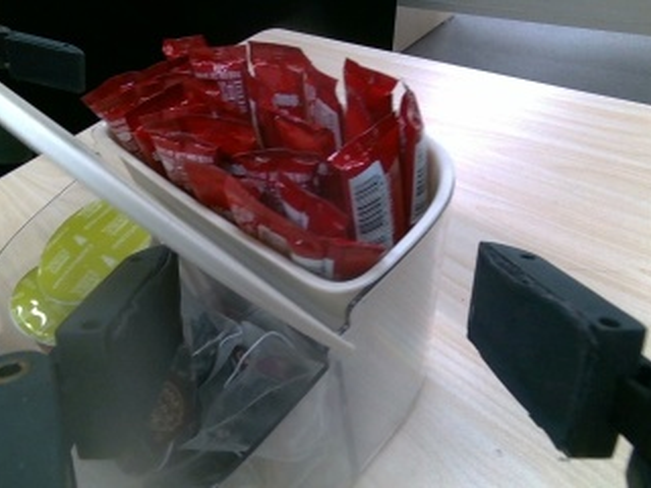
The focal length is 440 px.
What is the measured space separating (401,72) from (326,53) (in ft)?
0.36

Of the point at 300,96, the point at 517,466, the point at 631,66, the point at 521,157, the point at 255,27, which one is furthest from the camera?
the point at 631,66

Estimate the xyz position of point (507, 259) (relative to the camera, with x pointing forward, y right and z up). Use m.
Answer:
(0.092, 0.036, -0.003)

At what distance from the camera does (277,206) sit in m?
0.13

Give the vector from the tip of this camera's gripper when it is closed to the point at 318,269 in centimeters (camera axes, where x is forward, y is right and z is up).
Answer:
(0.9, -0.1, -0.1)

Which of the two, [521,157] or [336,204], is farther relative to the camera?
[521,157]

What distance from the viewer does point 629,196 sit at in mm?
311

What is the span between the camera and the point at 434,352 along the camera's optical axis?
0.25 m

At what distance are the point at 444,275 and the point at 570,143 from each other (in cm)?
16.8

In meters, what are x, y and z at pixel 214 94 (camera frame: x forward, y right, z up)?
(0.163, -0.042, 0.056)

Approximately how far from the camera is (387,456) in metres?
0.21

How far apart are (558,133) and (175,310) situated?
36.7 centimetres

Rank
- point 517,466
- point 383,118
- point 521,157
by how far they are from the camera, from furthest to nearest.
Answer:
point 521,157
point 517,466
point 383,118

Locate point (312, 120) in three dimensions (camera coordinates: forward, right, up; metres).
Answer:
(0.168, -0.005, 0.047)

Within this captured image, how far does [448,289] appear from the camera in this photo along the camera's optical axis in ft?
0.91

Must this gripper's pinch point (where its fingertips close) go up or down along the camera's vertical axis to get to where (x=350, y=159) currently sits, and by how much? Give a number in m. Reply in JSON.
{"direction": "up", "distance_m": 0.030}

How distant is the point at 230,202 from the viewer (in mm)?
131

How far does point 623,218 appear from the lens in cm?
29.9

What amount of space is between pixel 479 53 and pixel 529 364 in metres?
1.87

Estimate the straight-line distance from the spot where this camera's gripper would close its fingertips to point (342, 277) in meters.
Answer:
0.01

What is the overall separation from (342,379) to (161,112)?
0.367ft

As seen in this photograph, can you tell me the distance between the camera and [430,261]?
151 mm

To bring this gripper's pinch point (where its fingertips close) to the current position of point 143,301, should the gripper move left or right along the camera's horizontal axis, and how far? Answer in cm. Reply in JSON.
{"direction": "left", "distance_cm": 3.1}

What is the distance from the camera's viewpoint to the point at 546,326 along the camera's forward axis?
0.08 meters

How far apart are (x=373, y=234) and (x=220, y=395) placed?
71mm

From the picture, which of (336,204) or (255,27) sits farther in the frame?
(255,27)

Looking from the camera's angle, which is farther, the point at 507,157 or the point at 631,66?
the point at 631,66
